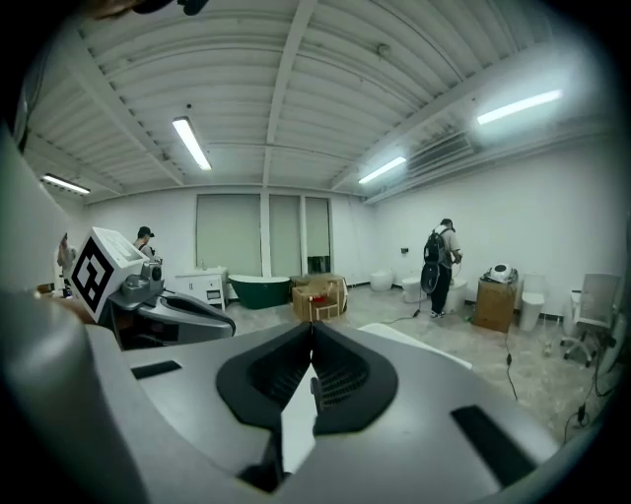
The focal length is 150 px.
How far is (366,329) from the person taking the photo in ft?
3.47

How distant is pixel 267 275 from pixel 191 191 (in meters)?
2.96

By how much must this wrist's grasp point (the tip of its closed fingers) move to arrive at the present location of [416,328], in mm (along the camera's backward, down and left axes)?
(-1745, 1139, -1530)

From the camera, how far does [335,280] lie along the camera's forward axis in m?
2.35

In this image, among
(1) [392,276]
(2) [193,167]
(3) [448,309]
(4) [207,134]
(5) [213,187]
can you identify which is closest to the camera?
(4) [207,134]

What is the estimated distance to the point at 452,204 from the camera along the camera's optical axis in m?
2.40

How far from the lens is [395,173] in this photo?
10.358ft

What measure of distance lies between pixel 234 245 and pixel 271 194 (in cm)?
163.8

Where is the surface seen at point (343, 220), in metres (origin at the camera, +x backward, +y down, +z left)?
(-4.333, -0.854, -0.822)

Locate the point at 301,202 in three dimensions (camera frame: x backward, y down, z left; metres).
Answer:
(-4.008, -1.316, 0.405)

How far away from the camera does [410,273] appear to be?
329.6 centimetres

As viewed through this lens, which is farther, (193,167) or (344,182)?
(344,182)

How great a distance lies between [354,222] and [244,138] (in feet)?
11.70

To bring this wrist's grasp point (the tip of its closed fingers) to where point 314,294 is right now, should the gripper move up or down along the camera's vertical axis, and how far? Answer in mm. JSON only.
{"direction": "down", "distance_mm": 684}

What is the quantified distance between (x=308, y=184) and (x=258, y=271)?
263.0 cm

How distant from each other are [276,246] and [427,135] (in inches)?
157.22

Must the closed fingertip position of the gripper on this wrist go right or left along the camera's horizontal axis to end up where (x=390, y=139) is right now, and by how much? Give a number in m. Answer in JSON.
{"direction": "right", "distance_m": 1.186}

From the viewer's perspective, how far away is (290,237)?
3971mm

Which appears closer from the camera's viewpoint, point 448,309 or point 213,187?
point 448,309

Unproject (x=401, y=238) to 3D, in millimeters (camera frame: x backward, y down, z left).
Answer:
(-3731, -301, -2338)

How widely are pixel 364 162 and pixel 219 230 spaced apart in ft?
11.94

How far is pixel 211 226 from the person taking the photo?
128.64 inches

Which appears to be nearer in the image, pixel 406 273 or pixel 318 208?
pixel 406 273

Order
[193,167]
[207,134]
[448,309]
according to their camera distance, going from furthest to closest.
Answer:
[193,167], [448,309], [207,134]

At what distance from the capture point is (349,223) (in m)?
4.39

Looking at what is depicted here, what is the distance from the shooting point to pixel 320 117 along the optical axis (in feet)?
5.54

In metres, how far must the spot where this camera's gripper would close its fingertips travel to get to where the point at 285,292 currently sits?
3.36
